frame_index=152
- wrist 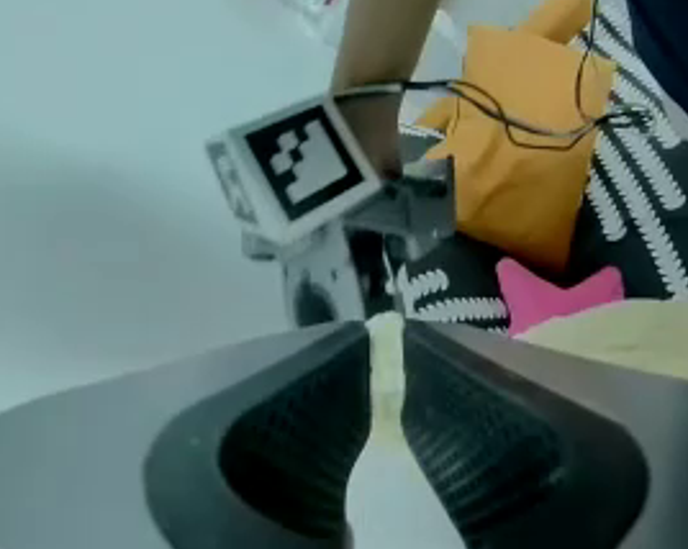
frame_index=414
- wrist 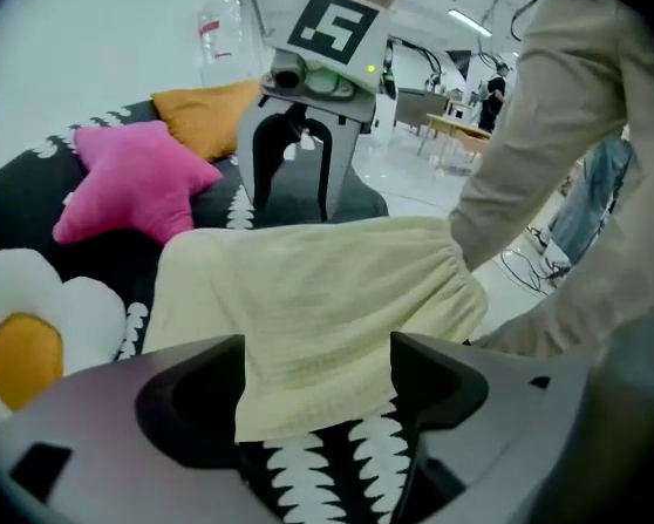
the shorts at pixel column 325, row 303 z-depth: 161 mm
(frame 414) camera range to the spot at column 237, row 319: 141 mm
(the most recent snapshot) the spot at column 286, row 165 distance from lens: 414 mm
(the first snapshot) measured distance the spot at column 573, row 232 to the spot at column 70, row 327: 971 mm
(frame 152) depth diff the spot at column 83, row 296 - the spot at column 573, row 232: -399 mm
